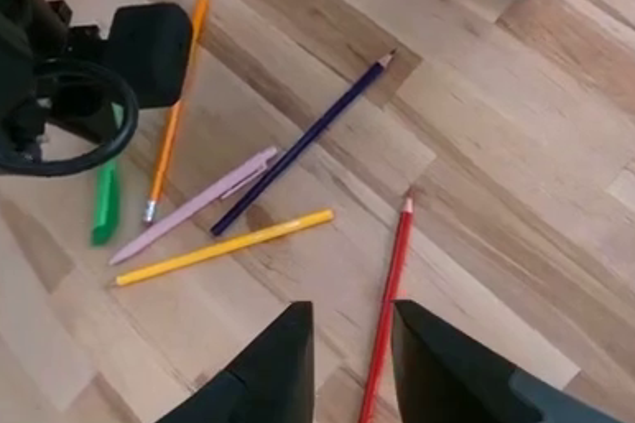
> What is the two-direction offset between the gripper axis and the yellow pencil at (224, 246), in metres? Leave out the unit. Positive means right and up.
(-0.067, -0.081)
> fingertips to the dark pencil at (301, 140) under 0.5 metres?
Yes.
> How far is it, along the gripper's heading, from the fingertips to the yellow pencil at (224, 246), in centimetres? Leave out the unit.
23.9
